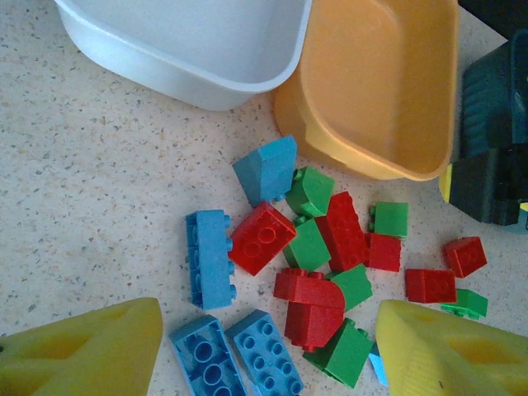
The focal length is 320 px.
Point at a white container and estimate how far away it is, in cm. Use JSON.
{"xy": [209, 54], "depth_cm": 26.1}
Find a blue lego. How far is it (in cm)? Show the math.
Pixel: (213, 292)
Endpoints: (208, 211), (214, 308)
Size in pixels = √((214 − 208)² + (308 − 211)²) = 97 px
True size ≈ 6.3 cm
Depth = focal length × true size / size in pixels = 320 × 6.3 / 97 = 20.8 cm
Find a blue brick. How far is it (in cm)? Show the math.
Pixel: (256, 337)
Endpoints: (245, 368), (284, 347)
Size in pixels = √((284 − 245)² + (368 − 347)²) = 44 px
True size ≈ 3.1 cm
Depth = focal length × true size / size in pixels = 320 × 3.1 / 44 = 22.5 cm
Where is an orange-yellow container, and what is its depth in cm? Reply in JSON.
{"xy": [365, 105], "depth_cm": 33.3}
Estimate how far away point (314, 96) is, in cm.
30.3
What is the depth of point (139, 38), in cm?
23.7
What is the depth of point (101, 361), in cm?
6.2
